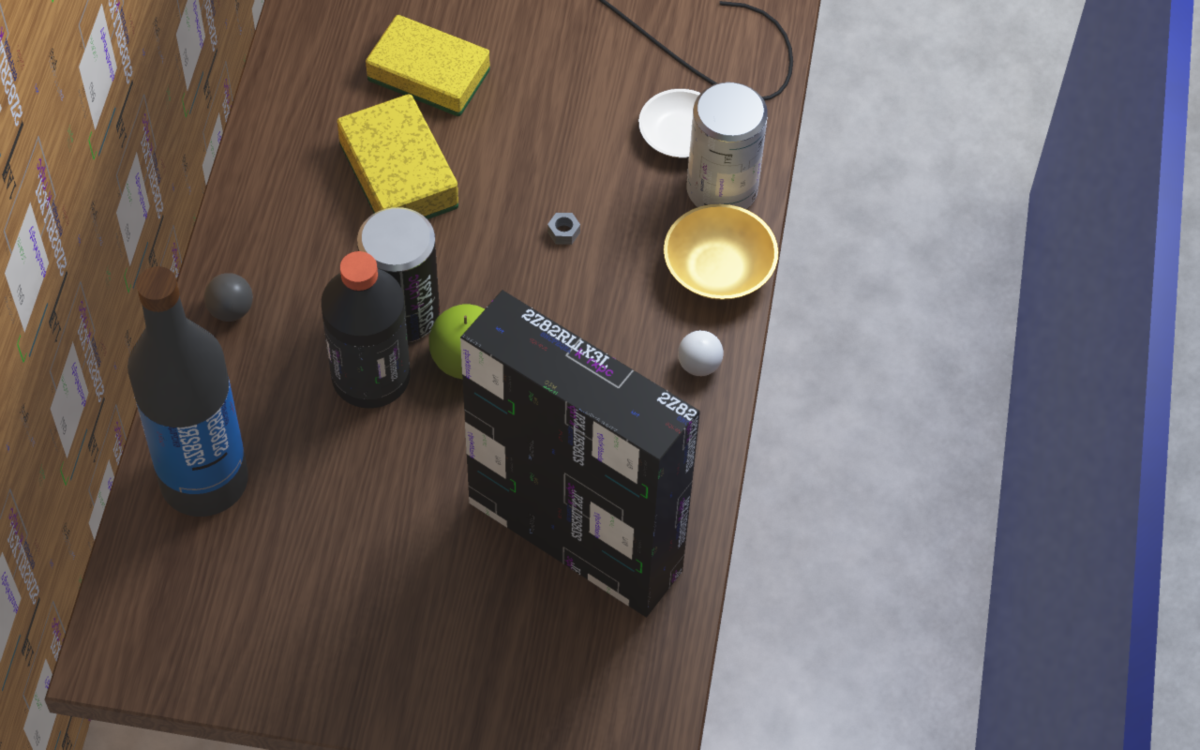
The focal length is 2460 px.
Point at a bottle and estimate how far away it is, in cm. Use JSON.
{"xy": [186, 403], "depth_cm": 192.6}
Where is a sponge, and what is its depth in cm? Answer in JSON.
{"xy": [397, 158], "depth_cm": 223.5}
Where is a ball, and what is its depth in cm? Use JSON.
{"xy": [228, 297], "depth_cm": 215.2}
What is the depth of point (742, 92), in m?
2.177
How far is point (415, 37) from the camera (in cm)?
231.9
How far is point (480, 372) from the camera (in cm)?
189.2
